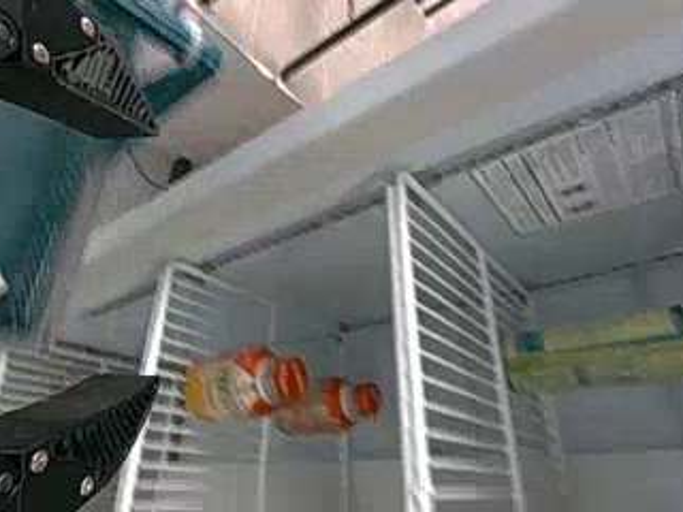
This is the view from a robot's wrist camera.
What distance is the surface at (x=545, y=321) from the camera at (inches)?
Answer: Somewhere near 23.0 in.
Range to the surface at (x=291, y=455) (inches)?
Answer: The camera is 27.0 in from the surface at (x=291, y=455).
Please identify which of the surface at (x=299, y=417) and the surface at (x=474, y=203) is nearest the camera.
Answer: The closer one is the surface at (x=474, y=203).
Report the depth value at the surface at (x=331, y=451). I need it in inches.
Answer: I'd say 26.4 in.
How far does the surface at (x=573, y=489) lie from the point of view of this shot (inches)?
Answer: 19.7 in.
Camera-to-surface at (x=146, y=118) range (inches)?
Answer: Around 6.5 in.
